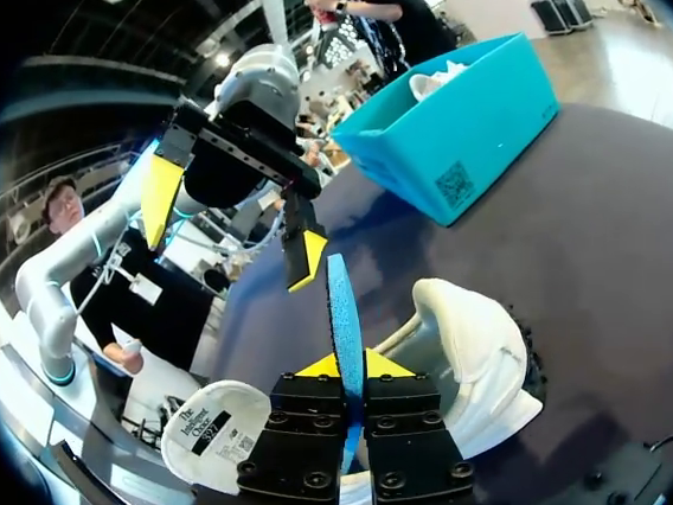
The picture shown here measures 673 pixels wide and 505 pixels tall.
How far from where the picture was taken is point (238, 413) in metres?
0.117

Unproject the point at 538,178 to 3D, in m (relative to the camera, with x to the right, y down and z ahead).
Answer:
(0.232, -0.089, 0.210)

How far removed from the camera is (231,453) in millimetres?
108

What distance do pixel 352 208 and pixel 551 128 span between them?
0.420 metres

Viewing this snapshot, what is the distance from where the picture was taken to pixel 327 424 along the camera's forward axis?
0.204 feet

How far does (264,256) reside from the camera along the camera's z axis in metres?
0.834

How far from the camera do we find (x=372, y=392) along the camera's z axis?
2.81 inches

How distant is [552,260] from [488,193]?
0.133 meters

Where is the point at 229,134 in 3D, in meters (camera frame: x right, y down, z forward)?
(-0.081, -0.087, 0.158)

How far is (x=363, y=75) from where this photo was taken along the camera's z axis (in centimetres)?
561.4

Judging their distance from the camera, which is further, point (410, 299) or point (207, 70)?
point (207, 70)

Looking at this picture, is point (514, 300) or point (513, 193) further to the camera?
point (513, 193)

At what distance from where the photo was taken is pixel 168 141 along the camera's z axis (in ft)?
0.438

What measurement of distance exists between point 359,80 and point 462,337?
7406 millimetres

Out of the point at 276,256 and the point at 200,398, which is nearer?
the point at 200,398

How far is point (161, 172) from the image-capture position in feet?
0.406

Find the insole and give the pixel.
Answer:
(343, 304)

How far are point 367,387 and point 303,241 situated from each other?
0.352 ft
